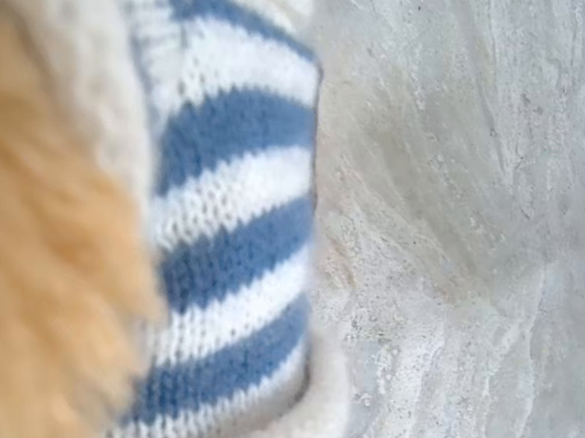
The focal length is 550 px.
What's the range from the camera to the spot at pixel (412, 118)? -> Around 29.6 cm
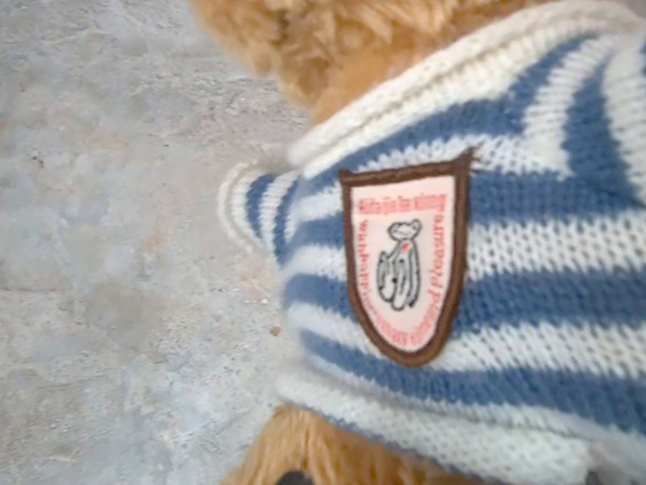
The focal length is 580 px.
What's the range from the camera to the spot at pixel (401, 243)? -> Around 10.1 cm
